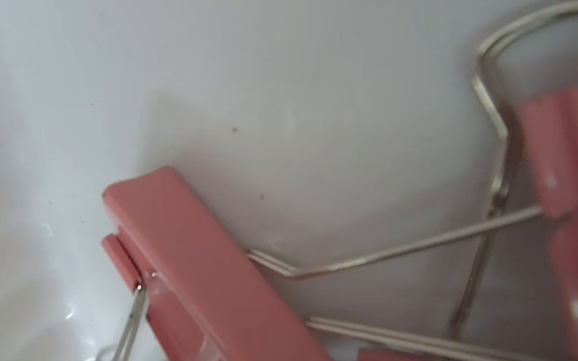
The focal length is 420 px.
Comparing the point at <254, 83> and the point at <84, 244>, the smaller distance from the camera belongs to the point at <254, 83>.
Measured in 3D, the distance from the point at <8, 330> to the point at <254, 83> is 8.4 centimeters.
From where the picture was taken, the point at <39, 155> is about 9.5 centimeters away.
